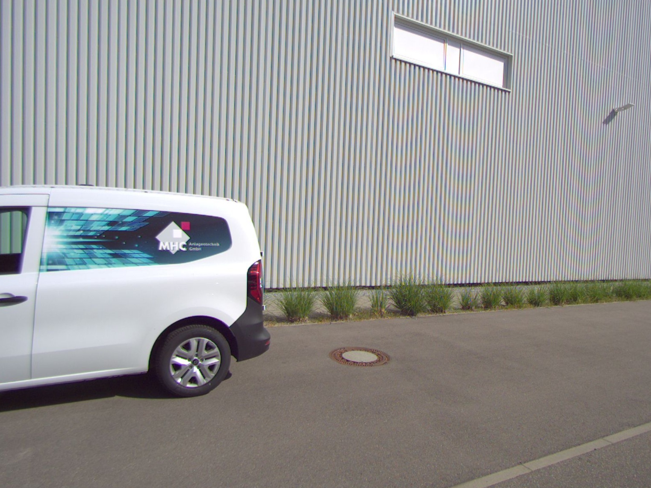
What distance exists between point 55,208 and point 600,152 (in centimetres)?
1632

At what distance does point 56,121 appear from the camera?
7.43 meters

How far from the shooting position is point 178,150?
828 cm

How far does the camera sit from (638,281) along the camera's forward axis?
449 inches

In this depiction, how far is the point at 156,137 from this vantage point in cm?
809

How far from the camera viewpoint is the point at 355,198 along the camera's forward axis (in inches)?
396

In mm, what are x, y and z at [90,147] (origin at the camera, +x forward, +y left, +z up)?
(7675, 4100, 1624)

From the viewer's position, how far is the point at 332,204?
32.1ft

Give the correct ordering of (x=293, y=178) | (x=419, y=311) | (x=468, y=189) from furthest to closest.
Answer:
(x=468, y=189) > (x=293, y=178) > (x=419, y=311)

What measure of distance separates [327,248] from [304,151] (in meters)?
2.17

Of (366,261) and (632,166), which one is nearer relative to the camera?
(366,261)

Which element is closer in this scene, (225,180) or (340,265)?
(225,180)

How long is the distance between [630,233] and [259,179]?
1452cm

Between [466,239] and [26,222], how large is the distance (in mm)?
10420

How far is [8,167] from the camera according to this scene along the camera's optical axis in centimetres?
717

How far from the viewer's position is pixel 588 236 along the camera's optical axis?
46.6 ft

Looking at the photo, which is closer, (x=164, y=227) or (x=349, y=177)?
(x=164, y=227)

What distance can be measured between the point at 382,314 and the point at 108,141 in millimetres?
5722

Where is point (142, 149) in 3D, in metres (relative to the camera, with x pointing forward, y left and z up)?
(8.00, 3.35, 1.67)

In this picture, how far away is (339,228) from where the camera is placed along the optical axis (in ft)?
32.6

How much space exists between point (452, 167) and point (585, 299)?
15.2 ft

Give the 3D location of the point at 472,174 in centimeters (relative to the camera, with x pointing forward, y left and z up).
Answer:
(1166, -414, 187)

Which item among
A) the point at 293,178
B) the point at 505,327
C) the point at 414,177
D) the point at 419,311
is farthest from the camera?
the point at 414,177
